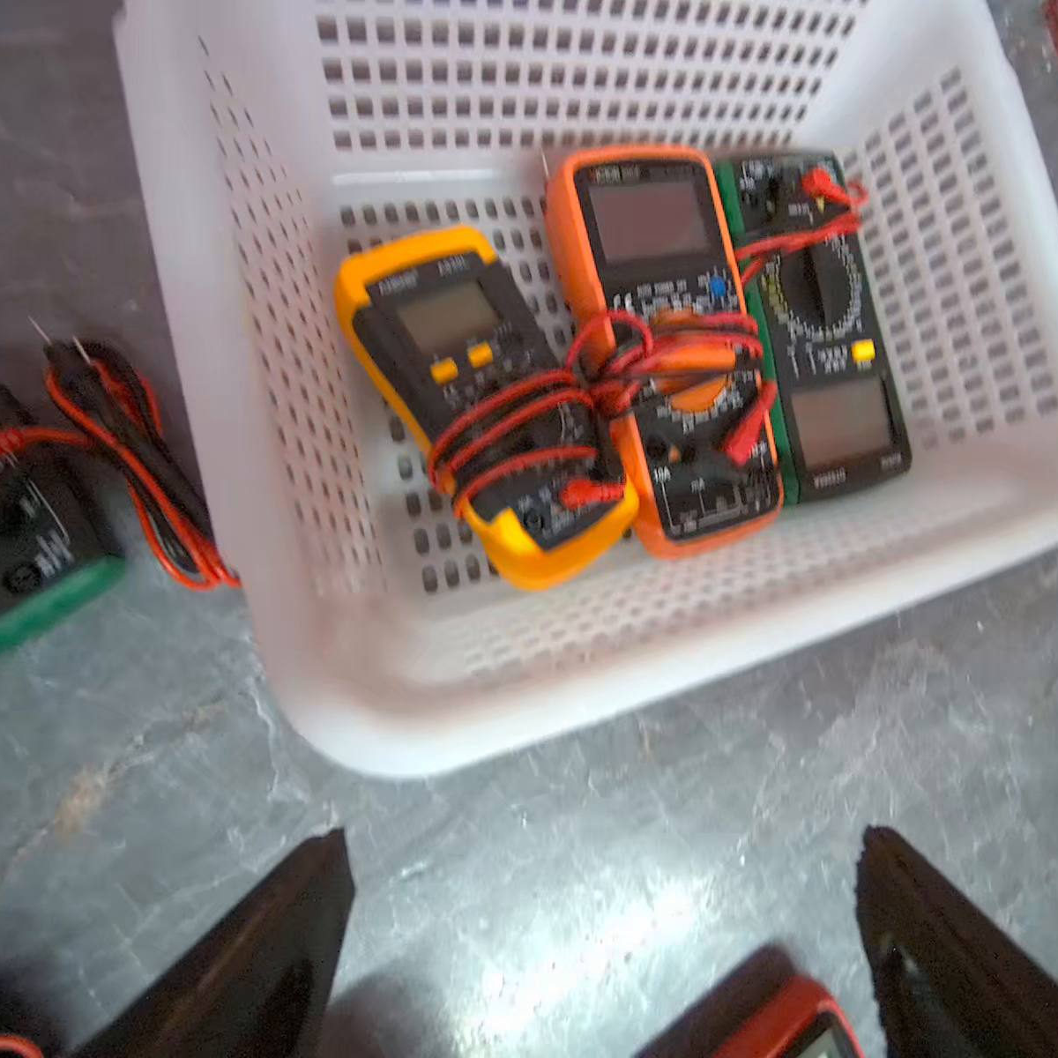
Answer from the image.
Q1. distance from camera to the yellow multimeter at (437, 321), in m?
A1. 0.237

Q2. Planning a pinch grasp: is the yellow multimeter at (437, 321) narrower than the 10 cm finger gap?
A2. yep

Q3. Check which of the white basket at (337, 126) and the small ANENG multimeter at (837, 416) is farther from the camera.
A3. small ANENG multimeter

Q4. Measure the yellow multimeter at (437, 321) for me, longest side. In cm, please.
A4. 14.2

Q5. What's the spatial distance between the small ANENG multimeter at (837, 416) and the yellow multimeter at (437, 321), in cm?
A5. 20.1

